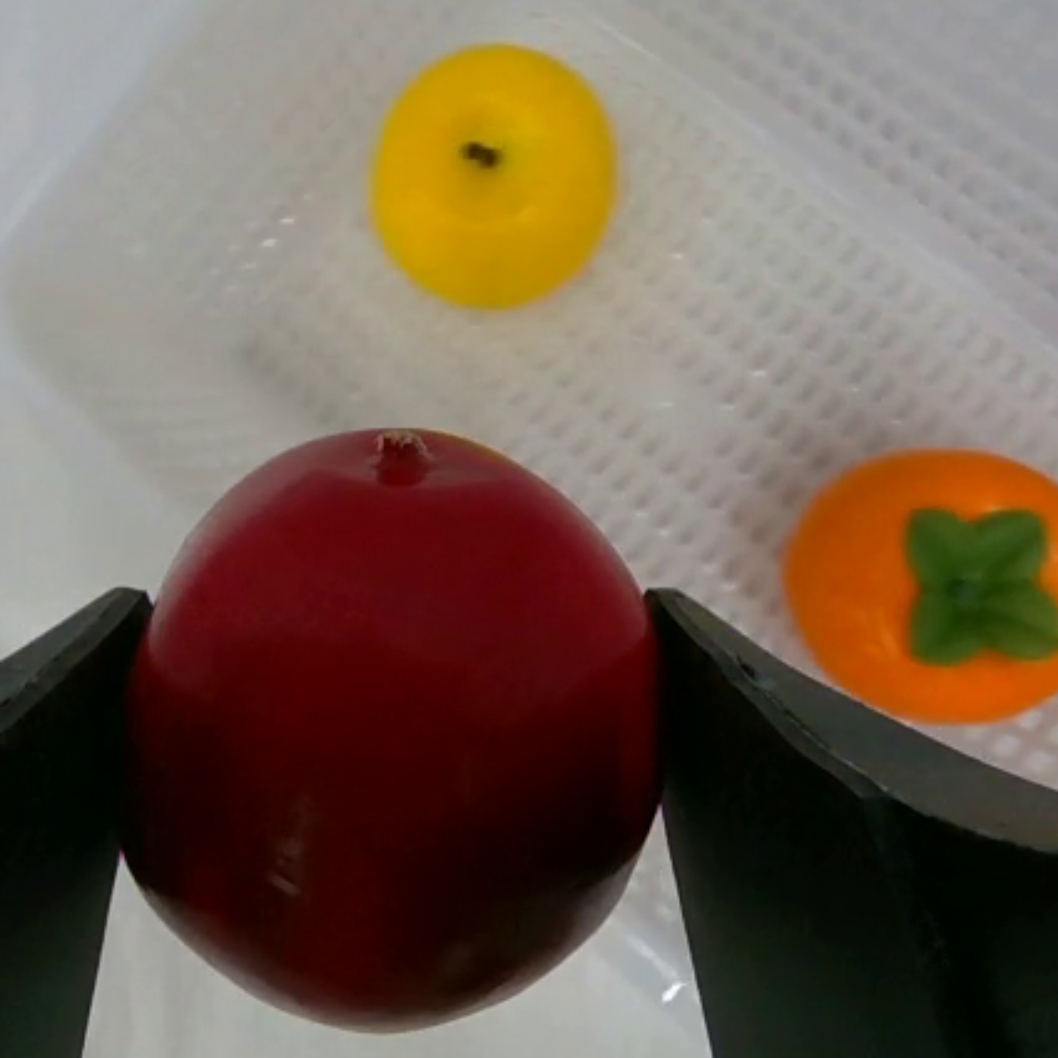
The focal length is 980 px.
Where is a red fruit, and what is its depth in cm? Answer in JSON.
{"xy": [399, 780], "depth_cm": 9.9}
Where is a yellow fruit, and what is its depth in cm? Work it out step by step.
Position in the image: (499, 155)
Edges: (457, 303), (532, 50)
Apparent size = sqrt((532 - 457)**2 + (303 - 50)**2) = 264 px
True size ~ 7.8 cm
Depth = focal length * true size / apparent size = 980 * 7.8 / 264 = 29.0 cm
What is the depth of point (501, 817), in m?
0.101
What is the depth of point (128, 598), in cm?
13.6
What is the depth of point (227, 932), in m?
0.105
